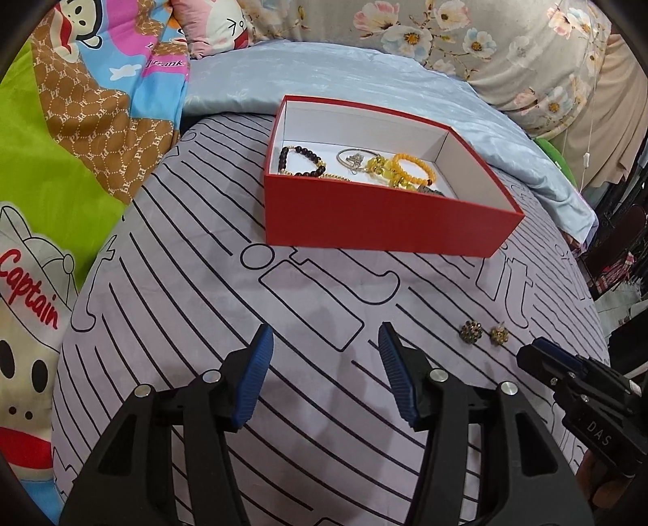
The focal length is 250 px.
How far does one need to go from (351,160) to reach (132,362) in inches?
11.58

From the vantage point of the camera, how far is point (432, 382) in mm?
71

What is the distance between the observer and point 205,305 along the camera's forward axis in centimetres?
15.2

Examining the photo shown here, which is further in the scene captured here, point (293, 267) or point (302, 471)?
point (293, 267)

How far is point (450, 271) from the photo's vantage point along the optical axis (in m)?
0.205

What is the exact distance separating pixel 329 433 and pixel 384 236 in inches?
5.70

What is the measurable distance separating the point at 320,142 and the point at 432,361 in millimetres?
280

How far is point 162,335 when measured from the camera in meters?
0.134

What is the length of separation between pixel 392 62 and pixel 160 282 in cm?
109.2

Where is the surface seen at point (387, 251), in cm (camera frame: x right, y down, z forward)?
(5.3, -1.0, 20.6)

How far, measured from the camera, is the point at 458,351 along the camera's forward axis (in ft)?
0.533

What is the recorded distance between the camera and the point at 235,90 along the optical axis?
310 mm

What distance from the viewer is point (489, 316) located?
18.4 centimetres

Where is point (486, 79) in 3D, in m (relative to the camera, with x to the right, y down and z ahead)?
(0.765, -0.866, 0.738)

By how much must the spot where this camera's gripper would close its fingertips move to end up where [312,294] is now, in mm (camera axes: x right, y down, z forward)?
(-8, -13, 42)

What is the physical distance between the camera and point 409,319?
173 millimetres

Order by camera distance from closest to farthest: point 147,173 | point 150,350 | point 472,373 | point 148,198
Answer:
point 150,350, point 472,373, point 148,198, point 147,173

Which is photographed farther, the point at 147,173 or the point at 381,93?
the point at 381,93

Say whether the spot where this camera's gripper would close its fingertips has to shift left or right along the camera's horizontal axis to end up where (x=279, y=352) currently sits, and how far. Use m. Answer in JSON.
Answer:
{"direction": "left", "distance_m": 0.028}

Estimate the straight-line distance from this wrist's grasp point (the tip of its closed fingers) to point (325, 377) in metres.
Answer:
0.037

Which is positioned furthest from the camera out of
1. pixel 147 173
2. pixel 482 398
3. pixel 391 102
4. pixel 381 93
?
pixel 381 93

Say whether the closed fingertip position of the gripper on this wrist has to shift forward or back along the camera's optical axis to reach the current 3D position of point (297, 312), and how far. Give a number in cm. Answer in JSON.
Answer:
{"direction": "forward", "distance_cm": 3.2}

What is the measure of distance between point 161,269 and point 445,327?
0.728 feet

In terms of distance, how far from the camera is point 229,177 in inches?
9.11

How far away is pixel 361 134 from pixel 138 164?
31.3cm

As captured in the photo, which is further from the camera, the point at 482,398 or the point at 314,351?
the point at 314,351

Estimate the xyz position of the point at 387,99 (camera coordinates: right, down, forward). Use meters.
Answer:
(0.120, -0.309, 0.387)
